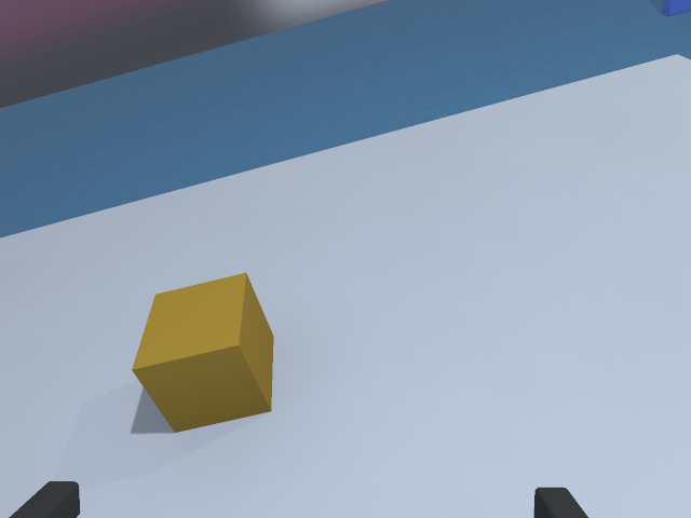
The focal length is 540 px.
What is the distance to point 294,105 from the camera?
2.783m

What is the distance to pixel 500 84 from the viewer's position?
238.9 centimetres

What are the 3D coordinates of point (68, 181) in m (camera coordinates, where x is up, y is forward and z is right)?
(0.377, 2.649, -1.354)

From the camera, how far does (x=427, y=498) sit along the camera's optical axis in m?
0.149

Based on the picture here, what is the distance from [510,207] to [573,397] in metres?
0.107

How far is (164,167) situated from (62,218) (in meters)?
0.490

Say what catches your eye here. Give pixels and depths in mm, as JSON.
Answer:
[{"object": "block", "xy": [207, 354], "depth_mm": 167}]

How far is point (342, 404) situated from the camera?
18.1cm

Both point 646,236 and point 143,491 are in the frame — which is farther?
point 646,236

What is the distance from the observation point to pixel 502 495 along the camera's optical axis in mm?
144

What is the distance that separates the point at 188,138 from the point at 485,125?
2.636m

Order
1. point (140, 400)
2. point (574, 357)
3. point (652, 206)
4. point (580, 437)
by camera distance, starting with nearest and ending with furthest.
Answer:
point (580, 437) → point (574, 357) → point (140, 400) → point (652, 206)

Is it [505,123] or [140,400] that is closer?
[140,400]

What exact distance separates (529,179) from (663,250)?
75mm

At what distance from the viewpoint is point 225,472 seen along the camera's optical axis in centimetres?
17.0

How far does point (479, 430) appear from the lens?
161mm

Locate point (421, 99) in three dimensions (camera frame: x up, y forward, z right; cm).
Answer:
(72.2, 245.7, 34.5)

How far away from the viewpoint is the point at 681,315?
7.00 inches
